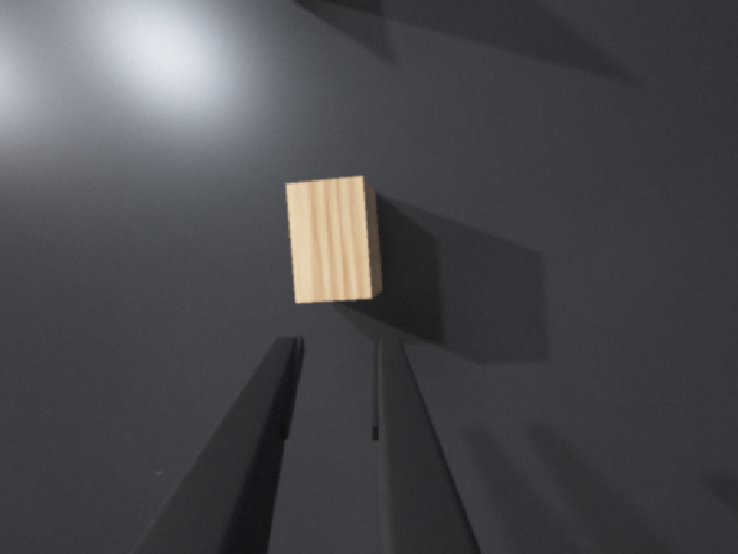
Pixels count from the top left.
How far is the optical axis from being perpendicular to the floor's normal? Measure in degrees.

around 82 deg

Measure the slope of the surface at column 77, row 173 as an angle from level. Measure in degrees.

around 0 deg

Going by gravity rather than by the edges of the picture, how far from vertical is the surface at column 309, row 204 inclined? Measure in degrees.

around 90 deg

